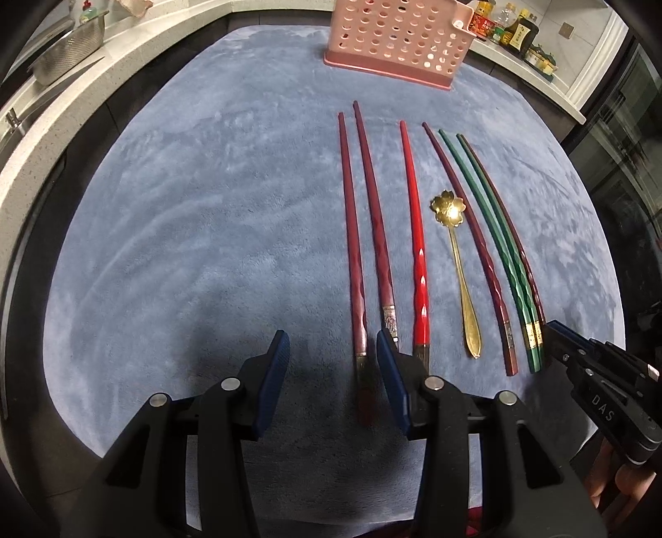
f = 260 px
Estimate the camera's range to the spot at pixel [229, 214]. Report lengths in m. 0.152 m.
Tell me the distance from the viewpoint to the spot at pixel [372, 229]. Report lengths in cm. 16.1 cm.
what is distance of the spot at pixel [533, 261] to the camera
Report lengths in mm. 174 mm.
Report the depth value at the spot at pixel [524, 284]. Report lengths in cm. 16.1 cm.
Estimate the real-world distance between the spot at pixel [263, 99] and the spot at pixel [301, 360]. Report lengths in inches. 9.2 in.
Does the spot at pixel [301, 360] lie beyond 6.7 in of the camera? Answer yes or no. No.
